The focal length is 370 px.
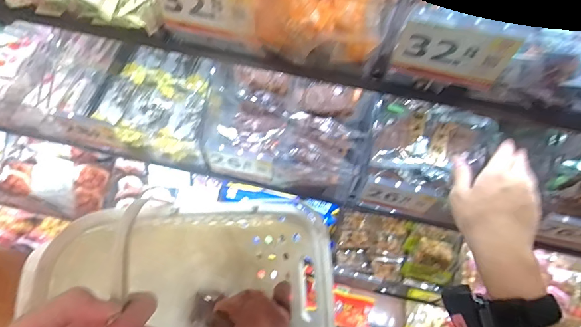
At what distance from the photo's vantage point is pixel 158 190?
693 millimetres

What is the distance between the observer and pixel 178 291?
1.893ft

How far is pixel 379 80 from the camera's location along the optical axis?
0.37 meters

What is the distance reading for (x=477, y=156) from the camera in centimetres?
52.3

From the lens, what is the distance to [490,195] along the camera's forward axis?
15.40 inches

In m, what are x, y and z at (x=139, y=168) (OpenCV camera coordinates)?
(-0.281, 0.009, 0.693)

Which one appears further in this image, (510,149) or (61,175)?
(61,175)

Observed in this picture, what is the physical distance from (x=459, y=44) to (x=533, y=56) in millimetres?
65

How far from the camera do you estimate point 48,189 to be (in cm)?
69.8

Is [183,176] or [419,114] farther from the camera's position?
[183,176]

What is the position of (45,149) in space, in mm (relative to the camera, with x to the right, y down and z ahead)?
(-469, -27, 711)

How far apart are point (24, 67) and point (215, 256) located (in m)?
0.43

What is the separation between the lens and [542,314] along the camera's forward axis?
32.5 centimetres

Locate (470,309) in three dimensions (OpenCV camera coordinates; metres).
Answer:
(0.182, 0.148, 0.375)

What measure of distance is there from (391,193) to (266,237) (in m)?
0.22

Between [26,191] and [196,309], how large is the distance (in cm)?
41.4

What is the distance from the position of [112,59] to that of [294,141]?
1.216ft

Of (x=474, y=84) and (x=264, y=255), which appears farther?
(x=264, y=255)

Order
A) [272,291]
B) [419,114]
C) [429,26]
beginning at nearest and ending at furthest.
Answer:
1. [429,26]
2. [419,114]
3. [272,291]

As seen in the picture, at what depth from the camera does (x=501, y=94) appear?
34.9cm

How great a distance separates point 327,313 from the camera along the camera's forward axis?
53.4 centimetres

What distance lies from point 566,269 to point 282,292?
0.49 m

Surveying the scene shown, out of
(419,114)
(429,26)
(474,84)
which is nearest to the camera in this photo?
(429,26)
